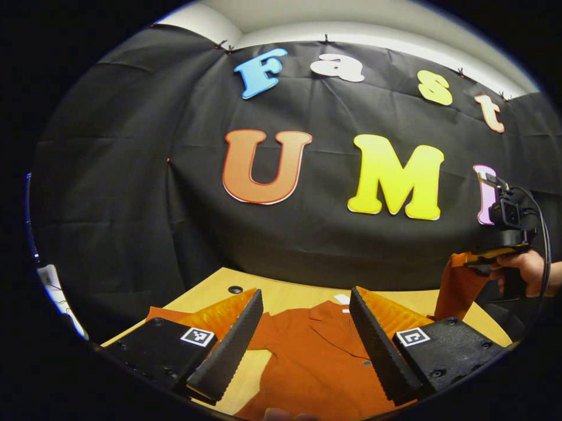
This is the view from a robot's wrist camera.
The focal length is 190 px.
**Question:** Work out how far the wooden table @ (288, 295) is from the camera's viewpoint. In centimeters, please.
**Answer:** 62.1 cm

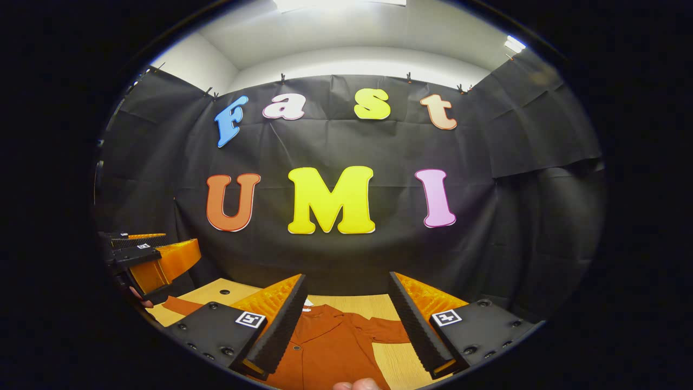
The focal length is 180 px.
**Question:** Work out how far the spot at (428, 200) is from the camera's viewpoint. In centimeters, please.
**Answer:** 75.4 cm

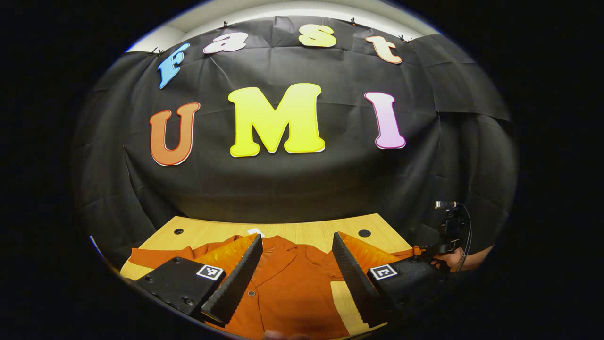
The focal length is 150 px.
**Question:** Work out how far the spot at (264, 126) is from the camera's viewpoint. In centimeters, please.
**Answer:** 51.4 cm

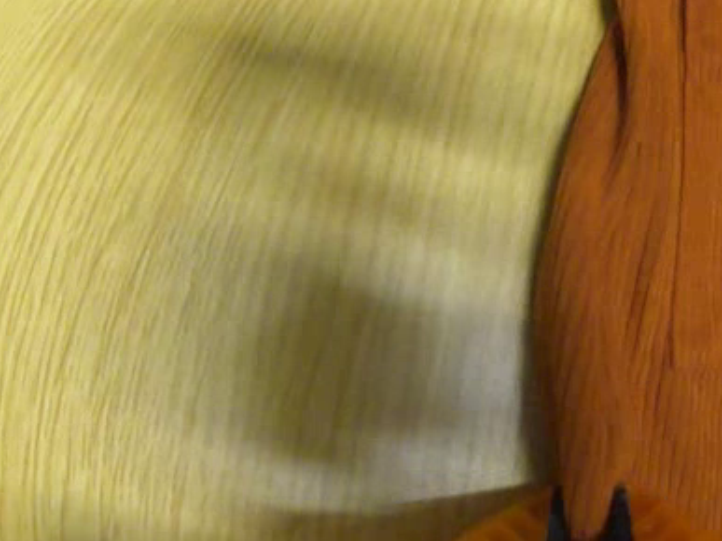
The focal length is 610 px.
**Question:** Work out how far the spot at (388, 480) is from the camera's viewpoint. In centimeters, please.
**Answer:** 13.5 cm

